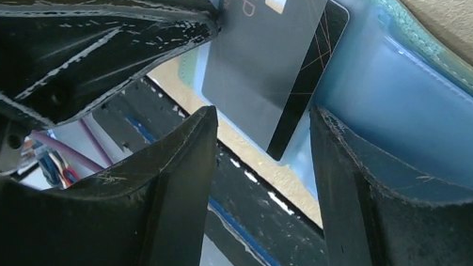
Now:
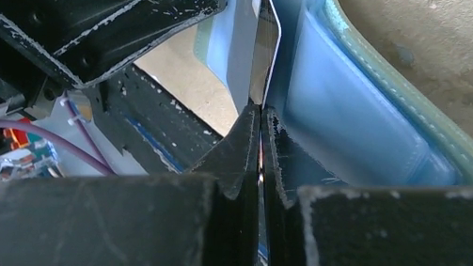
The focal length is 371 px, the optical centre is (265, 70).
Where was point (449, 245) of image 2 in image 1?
on the gripper
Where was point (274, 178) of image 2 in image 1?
on the gripper
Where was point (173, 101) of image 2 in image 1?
[176, 108]
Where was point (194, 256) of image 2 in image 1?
on the gripper
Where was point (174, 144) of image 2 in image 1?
hidden
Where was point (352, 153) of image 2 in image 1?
hidden
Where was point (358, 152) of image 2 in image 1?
hidden
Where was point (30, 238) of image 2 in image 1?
on the gripper
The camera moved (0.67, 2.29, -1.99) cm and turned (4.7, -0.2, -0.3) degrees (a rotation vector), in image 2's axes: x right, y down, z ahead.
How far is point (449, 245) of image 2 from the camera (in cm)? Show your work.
Match in image 1: it moves with the camera, so can't triangulate
Estimated depth ≈ 3.0 cm
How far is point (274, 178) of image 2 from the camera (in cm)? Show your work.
Match in image 1: it moves with the camera, so can't triangulate
Estimated depth ≈ 7.9 cm
